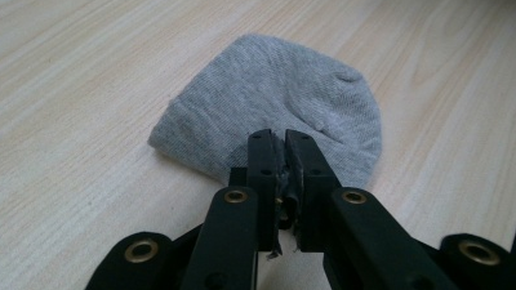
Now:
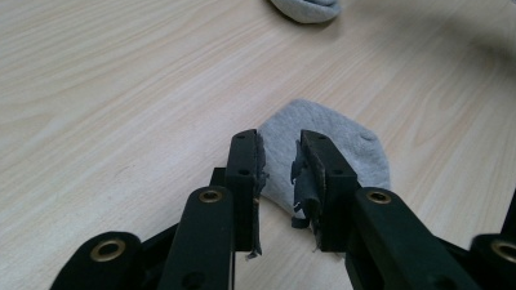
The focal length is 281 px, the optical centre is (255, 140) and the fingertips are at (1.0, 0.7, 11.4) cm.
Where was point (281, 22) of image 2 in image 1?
out of view
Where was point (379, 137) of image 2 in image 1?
[367, 77]
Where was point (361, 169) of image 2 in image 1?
[341, 124]
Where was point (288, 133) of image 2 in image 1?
[233, 86]
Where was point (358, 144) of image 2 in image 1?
[334, 90]
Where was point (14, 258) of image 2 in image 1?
out of view
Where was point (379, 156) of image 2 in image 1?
[366, 103]
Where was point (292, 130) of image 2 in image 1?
[238, 82]
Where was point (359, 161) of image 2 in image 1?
[337, 113]
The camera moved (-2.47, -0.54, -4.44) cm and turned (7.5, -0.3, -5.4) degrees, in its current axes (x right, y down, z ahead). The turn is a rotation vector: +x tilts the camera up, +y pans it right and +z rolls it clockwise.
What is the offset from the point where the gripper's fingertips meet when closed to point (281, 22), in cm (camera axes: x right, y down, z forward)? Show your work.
Match in image 1: out of view, so can't triangulate
Depth ≈ 24.8 cm
Right of the camera = (x - centre x) * depth / focal length = (281 - 255) * 24.8 / 281 = 2.3 cm
Down from the camera = (y - centre y) * depth / focal length = (22 - 140) * 24.8 / 281 = -10.4 cm
Offset = (right, down, depth) - fingertips = (2.3, -10.4, 24.8) - (1.0, 0.7, 11.4) = (1.3, -11.1, 13.4) cm
Is that point where the fingertips would close? no
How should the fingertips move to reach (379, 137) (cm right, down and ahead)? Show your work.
Match in image 1: (367, 77)
Lens distortion: small
Without the rotation = (367, 77) rotated by (-7.5, 0.3, 5.4) degrees = (370, 125)
Parallax in y = 125 - 137 = -12 px
Pixels from centre = 125 - 140 = -15 px
Depth = (focal length * move down - pixels from centre * move ahead) / parallax = (281 * (-0.54) - (-15) * (-4.44)) / (-12) = (-151.74 - 66.6) / (-12) = -218.34 / (-12) = 18.2 cm
Right of the camera = (x - centre x) * depth / focal length = (379 - 255) * 18.2 / 281 = 8.0 cm
Down from the camera = (y - centre y) * depth / focal length = (137 - 140) * 18.2 / 281 = -0.2 cm
Offset = (right, down, depth) - fingertips = (8.0, -0.2, 18.2) - (1.0, 0.7, 11.4) = (7.0, -0.9, 6.8) cm
Is that point where the fingertips would close? no
